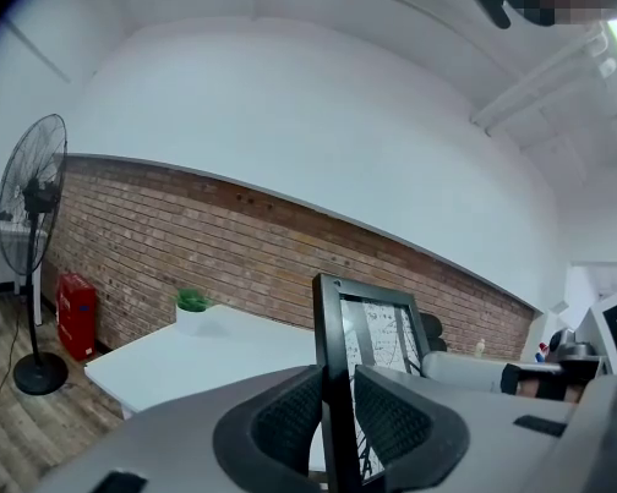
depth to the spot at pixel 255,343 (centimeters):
65.9
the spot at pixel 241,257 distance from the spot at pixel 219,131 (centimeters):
73.3
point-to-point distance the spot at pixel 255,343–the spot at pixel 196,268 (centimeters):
61.2
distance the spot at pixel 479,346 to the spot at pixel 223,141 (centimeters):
215.5
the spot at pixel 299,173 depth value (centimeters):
96.4
